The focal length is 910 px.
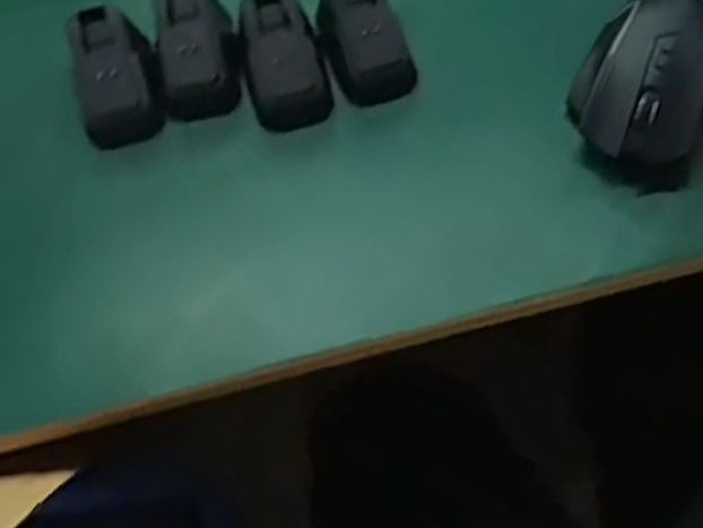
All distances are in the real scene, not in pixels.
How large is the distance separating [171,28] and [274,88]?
6.8cm

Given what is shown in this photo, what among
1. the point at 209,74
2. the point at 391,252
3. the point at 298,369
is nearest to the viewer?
the point at 298,369

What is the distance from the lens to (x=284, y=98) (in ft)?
1.541

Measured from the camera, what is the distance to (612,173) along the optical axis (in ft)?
1.494

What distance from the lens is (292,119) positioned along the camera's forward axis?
1.573ft

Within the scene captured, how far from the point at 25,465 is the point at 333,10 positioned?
0.902 feet

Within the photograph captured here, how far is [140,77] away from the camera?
484 millimetres

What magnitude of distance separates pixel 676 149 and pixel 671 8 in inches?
2.88

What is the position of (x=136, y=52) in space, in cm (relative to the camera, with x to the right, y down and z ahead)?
(-11.6, -11.4, 49.2)

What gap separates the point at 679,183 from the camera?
0.445 meters

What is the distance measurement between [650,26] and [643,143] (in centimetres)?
6.2

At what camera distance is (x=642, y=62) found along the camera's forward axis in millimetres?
453

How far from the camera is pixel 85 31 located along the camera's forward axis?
48.8 centimetres

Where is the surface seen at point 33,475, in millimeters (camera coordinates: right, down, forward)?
(-150, 99, 439)

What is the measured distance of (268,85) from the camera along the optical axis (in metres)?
0.476

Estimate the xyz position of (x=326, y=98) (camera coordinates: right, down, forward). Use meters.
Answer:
(-0.014, -0.089, 0.485)

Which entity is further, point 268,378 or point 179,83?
point 179,83

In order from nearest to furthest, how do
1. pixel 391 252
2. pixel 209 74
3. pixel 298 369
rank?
pixel 298 369
pixel 209 74
pixel 391 252

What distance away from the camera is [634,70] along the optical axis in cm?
45.6

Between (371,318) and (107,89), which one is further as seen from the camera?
(371,318)

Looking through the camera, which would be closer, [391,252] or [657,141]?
[657,141]

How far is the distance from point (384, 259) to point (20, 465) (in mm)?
261

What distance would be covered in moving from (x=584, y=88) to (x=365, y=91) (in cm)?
11.7
